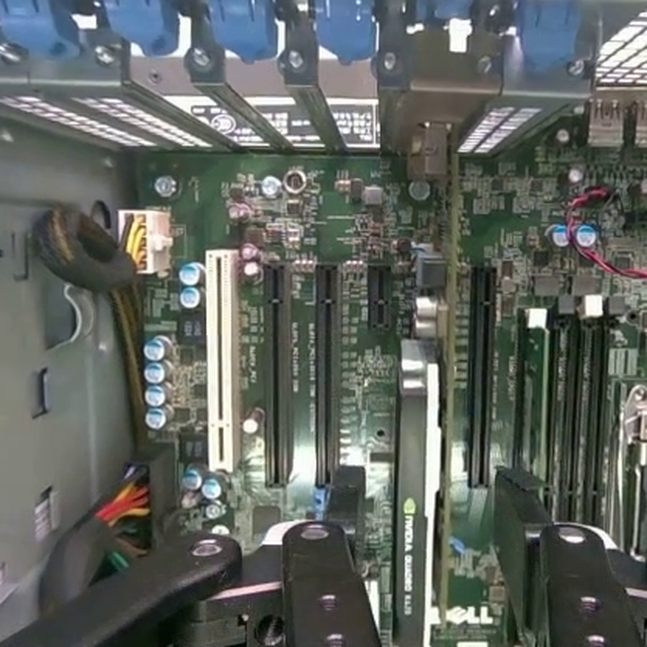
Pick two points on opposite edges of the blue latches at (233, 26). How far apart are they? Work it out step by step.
True size ≈ 1.3 cm
Edge pixels: (211, 26), (276, 26)
Size in the image = 276 - 211 = 65 px
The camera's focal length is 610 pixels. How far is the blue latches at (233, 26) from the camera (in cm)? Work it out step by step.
Depth = focal length · true size / size in the image = 610 · 1.3 / 65 = 12.2 cm
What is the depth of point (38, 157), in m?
0.18
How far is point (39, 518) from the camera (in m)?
0.19
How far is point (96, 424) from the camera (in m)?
0.22
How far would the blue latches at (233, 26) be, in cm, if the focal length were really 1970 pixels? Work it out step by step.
Depth = focal length · true size / size in the image = 1970 · 1.3 / 65 = 39.4 cm
